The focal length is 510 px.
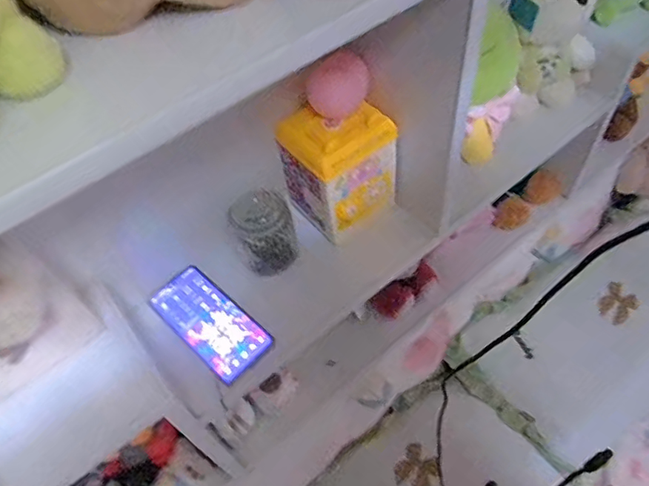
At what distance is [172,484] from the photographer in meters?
0.728

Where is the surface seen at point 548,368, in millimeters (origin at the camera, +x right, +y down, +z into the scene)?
(632, 354, 1427)

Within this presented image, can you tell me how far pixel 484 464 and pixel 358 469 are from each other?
354mm

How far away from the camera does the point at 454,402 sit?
1.345 m

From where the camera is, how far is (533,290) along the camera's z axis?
144.6 cm

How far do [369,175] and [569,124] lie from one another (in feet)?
1.639

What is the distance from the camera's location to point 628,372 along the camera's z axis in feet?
4.949

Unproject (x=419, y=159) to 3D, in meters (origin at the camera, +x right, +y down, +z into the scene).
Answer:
(0.128, -0.112, 0.680)

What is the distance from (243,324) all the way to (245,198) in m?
0.156

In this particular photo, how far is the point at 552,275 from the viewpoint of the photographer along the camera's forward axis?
4.730 feet

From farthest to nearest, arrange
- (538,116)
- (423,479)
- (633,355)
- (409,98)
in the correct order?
1. (633,355)
2. (423,479)
3. (538,116)
4. (409,98)

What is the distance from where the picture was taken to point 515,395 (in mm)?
1376

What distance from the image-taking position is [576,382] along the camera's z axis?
1.439 meters

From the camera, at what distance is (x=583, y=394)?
143.3 centimetres

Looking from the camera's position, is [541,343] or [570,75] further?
[541,343]

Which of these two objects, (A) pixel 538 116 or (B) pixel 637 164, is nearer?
(A) pixel 538 116

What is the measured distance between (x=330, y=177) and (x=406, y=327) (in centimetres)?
76.6

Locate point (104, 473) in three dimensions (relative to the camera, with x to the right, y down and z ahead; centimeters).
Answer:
(-32.2, 33.6, 73.9)

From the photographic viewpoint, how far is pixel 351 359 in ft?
3.947

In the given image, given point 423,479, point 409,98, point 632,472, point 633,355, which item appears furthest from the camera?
point 633,355

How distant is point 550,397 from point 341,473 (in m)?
0.622

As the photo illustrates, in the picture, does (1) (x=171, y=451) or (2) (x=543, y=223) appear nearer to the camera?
(1) (x=171, y=451)

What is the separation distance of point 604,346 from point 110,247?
1.428 m
